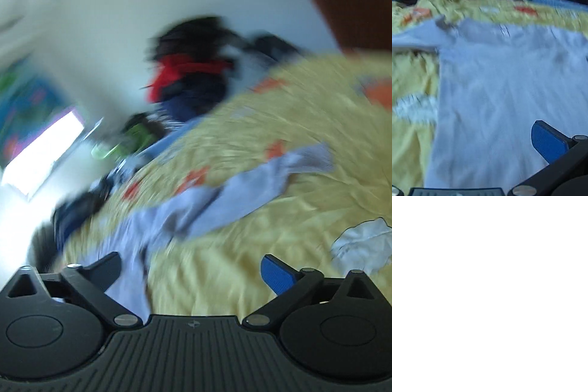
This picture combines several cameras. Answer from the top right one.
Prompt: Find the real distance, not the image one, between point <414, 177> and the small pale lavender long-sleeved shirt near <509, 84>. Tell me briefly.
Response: The distance is about 20.9 cm.

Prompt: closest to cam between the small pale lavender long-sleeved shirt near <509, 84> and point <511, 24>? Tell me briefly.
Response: Going with the small pale lavender long-sleeved shirt near <509, 84>.

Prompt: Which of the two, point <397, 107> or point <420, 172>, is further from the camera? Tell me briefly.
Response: I think point <397, 107>.

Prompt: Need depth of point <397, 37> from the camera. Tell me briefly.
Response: Roughly 44.6 cm from the viewpoint.

